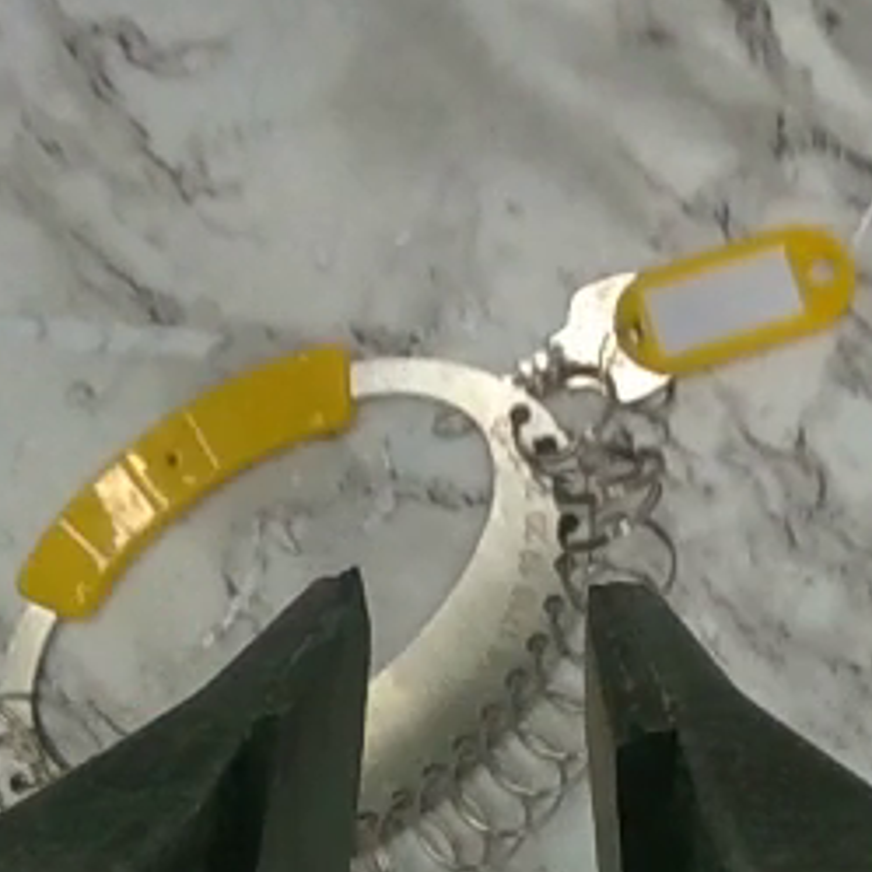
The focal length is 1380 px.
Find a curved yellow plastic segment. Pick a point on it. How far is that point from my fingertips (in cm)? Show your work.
Where the fingertips would meet: pixel (475, 603), depth ~ 14.9 cm
Curved yellow plastic segment: pixel (295, 400), depth ~ 28.0 cm
Forward = object depth - fingertip depth = 28.0 - 14.9 = 13.1 cm
Right of the fingertips ~ -4.2 cm
Down from the fingertips ~ -2.5 cm
Distance = sqrt(forward**2 + right**2 + down**2) = sqrt(13.1**2 + (-4.2)**2 + (-2.5)**2) = 14.0 cm
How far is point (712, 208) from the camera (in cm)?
28.0
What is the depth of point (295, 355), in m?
0.282
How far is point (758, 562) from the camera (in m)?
0.269
